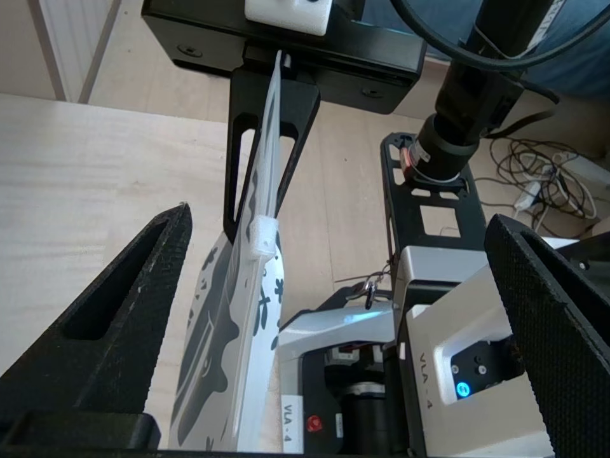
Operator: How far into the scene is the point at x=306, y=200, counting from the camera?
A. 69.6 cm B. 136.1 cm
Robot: B
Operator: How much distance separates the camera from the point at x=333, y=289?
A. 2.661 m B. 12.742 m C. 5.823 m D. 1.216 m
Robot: D
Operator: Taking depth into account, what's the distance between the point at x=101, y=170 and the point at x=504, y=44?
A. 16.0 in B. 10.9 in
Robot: A
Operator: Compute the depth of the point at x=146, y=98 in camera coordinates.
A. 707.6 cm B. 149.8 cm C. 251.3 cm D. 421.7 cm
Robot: B
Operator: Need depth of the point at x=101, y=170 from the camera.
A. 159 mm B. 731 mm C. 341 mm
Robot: C
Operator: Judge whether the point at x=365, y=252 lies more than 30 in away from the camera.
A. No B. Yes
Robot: B
